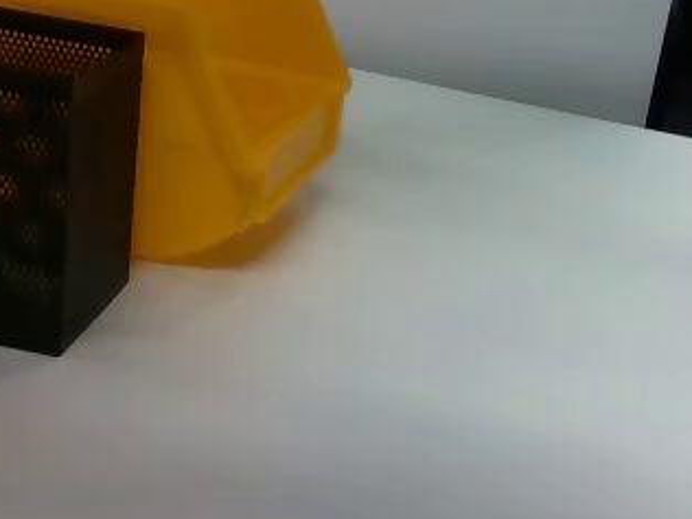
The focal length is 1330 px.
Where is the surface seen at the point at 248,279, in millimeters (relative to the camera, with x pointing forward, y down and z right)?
(578, 8, -42)

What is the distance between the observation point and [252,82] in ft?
2.142

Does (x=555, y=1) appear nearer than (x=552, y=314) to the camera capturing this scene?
No

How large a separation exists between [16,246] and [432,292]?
18.7 centimetres

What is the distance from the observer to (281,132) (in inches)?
22.65

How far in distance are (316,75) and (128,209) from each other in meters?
0.148

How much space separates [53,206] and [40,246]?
0.055ft

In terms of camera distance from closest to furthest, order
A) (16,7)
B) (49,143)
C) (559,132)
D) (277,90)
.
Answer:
(49,143) < (16,7) < (277,90) < (559,132)

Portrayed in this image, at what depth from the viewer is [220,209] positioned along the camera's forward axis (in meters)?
0.553

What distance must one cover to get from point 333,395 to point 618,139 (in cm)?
37.1

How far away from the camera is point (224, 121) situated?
531mm

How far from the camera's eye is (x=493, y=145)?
0.770 metres

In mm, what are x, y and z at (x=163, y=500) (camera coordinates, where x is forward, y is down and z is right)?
(431, 76, -57)

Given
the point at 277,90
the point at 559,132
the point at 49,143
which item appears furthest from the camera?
the point at 559,132

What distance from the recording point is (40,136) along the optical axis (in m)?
0.467

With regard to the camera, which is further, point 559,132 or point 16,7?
point 559,132

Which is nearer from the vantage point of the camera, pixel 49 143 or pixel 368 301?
pixel 49 143

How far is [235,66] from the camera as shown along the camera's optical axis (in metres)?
0.654

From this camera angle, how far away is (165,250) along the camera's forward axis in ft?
1.871

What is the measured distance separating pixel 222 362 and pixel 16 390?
0.250ft

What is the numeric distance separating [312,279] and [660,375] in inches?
6.03

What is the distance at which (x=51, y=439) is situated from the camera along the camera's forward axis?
0.454 m

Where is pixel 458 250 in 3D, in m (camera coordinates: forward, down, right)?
(0.629, -0.004, 0.053)
